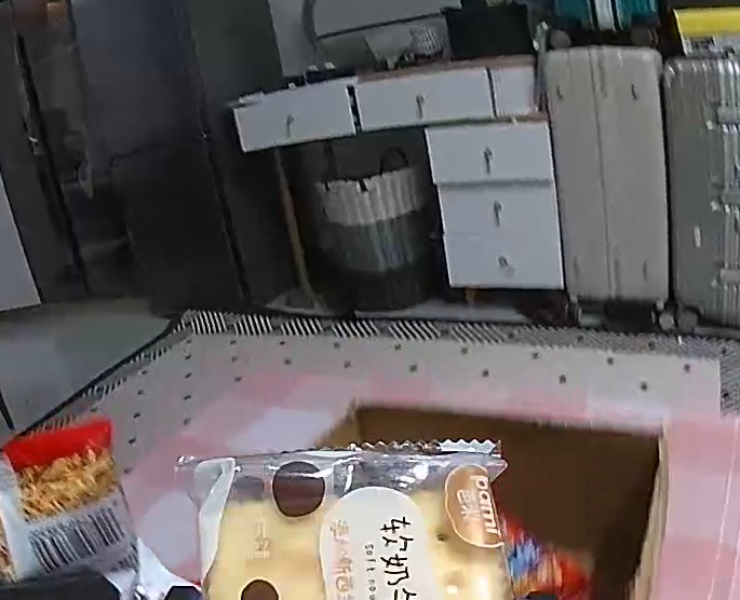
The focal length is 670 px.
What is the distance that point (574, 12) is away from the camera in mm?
1727

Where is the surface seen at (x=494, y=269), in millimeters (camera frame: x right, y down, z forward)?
(389, -103, 2079)

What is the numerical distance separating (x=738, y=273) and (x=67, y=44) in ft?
8.964

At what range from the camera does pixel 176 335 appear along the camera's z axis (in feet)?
8.539

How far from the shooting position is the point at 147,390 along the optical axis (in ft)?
7.053

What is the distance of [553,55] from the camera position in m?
1.713

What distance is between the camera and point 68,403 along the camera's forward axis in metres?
2.178

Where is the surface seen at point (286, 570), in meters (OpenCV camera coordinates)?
(-0.015, 0.047, 0.108)

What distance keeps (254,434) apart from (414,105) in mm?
1514

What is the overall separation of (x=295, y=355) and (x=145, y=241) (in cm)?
96.8

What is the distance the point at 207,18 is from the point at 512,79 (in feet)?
3.779

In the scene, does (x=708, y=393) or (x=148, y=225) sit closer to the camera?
(x=708, y=393)

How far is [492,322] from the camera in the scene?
6.956 ft

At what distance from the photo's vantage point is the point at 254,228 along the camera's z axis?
8.197 ft

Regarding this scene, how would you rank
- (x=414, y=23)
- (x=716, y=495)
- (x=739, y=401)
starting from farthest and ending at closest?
(x=414, y=23)
(x=739, y=401)
(x=716, y=495)

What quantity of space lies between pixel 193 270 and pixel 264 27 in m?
1.023

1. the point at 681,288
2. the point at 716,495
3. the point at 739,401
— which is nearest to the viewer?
the point at 716,495

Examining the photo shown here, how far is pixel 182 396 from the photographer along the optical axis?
81.15 inches

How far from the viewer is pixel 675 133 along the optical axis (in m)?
1.633

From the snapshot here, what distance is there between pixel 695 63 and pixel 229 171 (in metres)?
1.600

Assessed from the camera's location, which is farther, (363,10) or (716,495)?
(363,10)

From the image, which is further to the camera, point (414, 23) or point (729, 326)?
point (414, 23)

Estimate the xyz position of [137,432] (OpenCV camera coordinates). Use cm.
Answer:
(-69.8, 37.8, 188.1)
